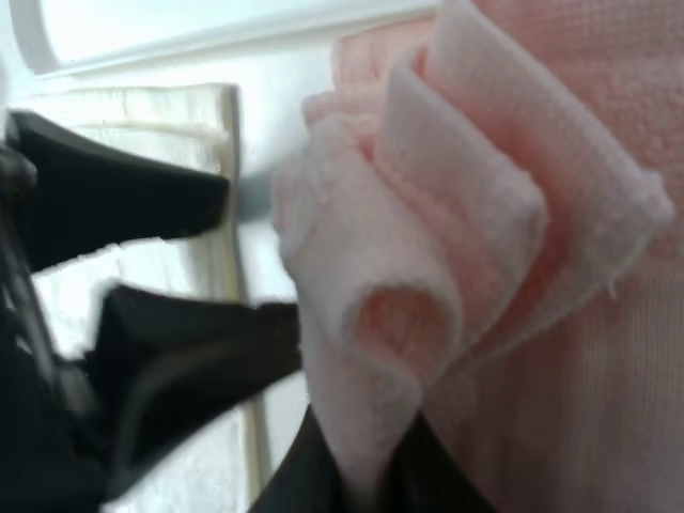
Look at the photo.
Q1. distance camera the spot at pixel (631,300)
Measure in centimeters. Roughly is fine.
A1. The spot at pixel (631,300) is at a depth of 13cm.

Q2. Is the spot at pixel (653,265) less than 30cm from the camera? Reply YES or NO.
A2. YES

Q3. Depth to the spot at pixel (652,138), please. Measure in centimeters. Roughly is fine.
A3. The distance between the lens and the spot at pixel (652,138) is 12cm.

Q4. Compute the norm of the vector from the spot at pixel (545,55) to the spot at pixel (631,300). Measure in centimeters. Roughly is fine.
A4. The segment joining the spot at pixel (545,55) and the spot at pixel (631,300) has a length of 5cm.

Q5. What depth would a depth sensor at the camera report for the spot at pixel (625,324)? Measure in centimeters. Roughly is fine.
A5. The camera's distance to the spot at pixel (625,324) comes out to 13cm.

